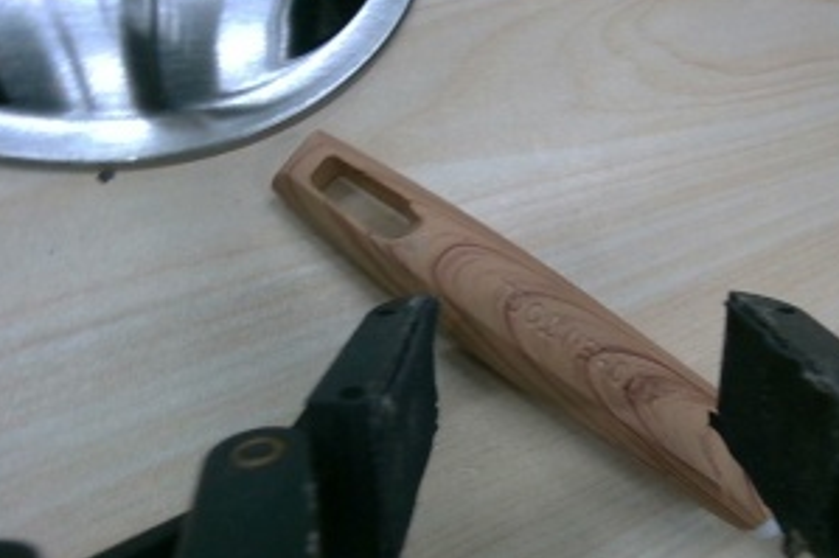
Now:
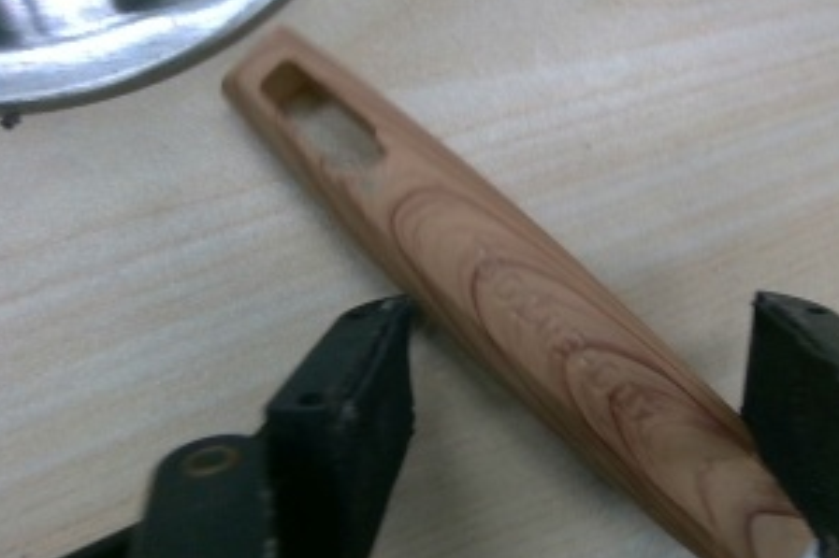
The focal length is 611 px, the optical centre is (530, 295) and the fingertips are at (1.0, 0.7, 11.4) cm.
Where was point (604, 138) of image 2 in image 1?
[588, 206]
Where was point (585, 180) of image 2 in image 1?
[575, 237]
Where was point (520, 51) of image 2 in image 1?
[521, 139]
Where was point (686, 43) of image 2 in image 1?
[642, 138]
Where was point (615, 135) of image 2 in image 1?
[596, 204]
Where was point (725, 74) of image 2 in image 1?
[672, 161]
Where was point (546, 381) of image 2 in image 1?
[573, 381]
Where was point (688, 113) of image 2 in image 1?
[648, 189]
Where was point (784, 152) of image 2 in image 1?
[719, 220]
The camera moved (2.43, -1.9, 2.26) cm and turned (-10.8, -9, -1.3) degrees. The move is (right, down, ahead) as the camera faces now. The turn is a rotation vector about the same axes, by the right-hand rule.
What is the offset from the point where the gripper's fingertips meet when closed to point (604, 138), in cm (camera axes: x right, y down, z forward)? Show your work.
In image 1: (588, 206)
Lens distortion: small
Without the rotation = (588, 206) rotated by (10.8, 9, 1.3) degrees = (696, 81)
Parallax in x = 696 - 604 = 92 px
Pixels from centre = 696 - 530 = 166 px
Depth = (focal length × move right - pixels from centre × move ahead) / parallax = (611 × 2.43 - 166 × 2.26) / 92 = (1484.73 - 375.16) / 92 = 1109.57 / 92 = 12.1 cm
Right of the camera = (x - centre x) × depth / focal length = (604 - 530) × 12.1 / 611 = 1.5 cm
Down from the camera = (y - centre y) × depth / focal length = (138 - 295) × 12.1 / 611 = -3.1 cm
From the fingertips = (right, down, depth) - fingertips = (1.5, -3.1, 12.1) - (1.0, 0.7, 11.4) = (0.5, -3.8, 0.7) cm
Between the fingers? no
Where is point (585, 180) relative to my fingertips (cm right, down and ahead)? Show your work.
In image 1: (575, 237)
Lens distortion: small
Without the rotation = (575, 237) rotated by (10.8, 9, 1.3) degrees = (680, 116)
Parallax in x = 680 - 585 = 95 px
Pixels from centre = 680 - 530 = 150 px
Depth = (focal length × move right - pixels from centre × move ahead) / parallax = (611 × 2.43 - 150 × 2.26) / 95 = (1484.73 - 339) / 95 = 1145.73 / 95 = 12.1 cm
Right of the camera = (x - centre x) × depth / focal length = (585 - 530) × 12.1 / 611 = 1.1 cm
Down from the camera = (y - centre y) × depth / focal length = (180 - 295) × 12.1 / 611 = -2.3 cm
From the fingertips = (right, down, depth) - fingertips = (1.1, -2.3, 12.1) - (1.0, 0.7, 11.4) = (0.1, -3.0, 0.7) cm
Between the fingers? no
